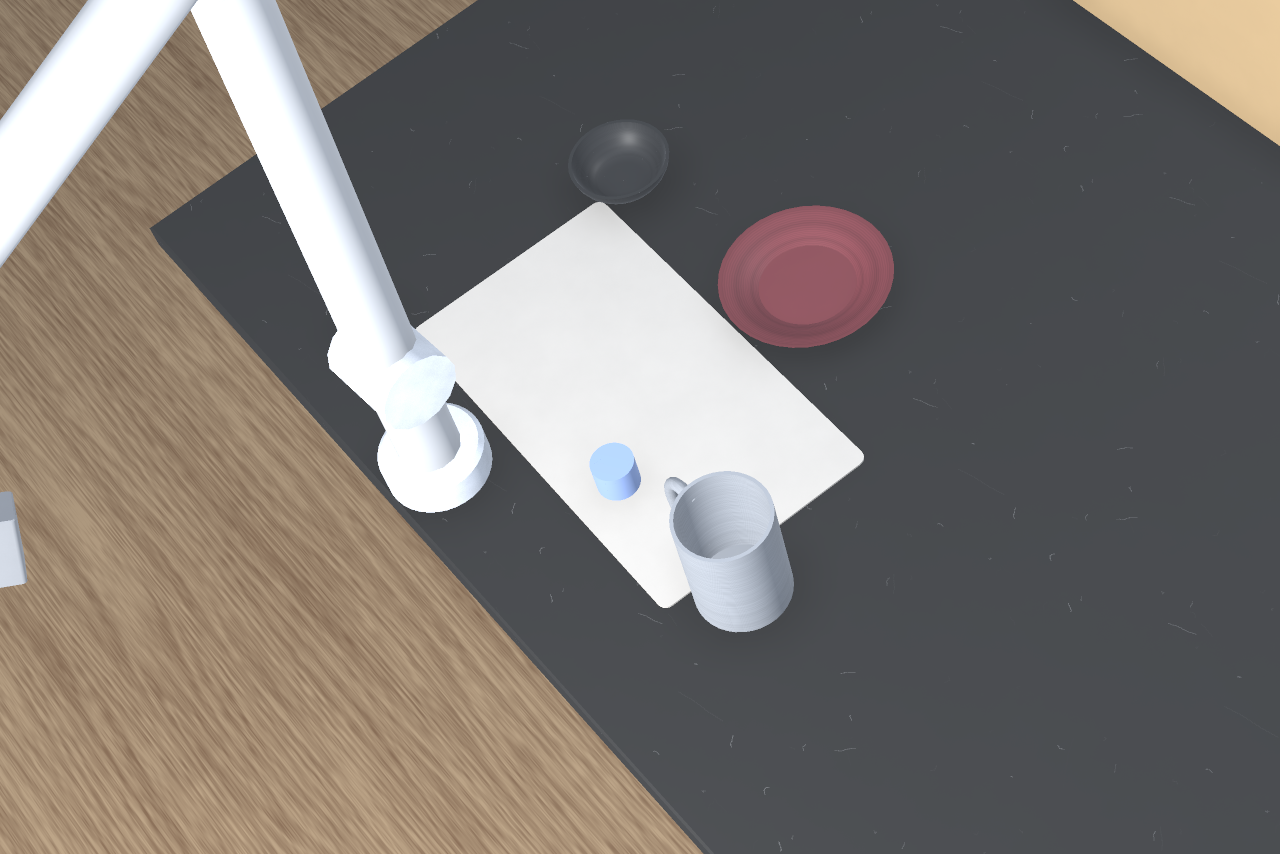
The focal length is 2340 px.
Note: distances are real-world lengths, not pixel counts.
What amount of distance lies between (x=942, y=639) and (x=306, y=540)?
44.74 inches

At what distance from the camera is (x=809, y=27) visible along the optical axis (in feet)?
6.920

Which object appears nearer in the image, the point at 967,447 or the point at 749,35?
the point at 967,447

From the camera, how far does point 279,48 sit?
1.495 m

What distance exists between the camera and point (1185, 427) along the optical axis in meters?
1.805

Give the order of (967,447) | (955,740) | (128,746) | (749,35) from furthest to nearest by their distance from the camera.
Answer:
(128,746), (749,35), (967,447), (955,740)

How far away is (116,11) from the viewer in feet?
4.624

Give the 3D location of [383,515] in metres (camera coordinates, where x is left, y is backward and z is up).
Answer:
(0.296, -2.702, -0.102)

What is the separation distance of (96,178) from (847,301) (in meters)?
1.478

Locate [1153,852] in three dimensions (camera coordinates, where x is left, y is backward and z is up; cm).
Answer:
(-35.5, -162.2, -29.5)

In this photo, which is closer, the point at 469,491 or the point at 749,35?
the point at 469,491

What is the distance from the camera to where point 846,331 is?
6.213 feet

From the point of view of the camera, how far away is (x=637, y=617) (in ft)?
5.918

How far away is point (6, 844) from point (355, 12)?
122.5 cm

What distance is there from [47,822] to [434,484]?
0.930 metres

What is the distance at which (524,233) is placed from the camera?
2.039 meters

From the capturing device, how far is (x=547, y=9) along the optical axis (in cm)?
218.4
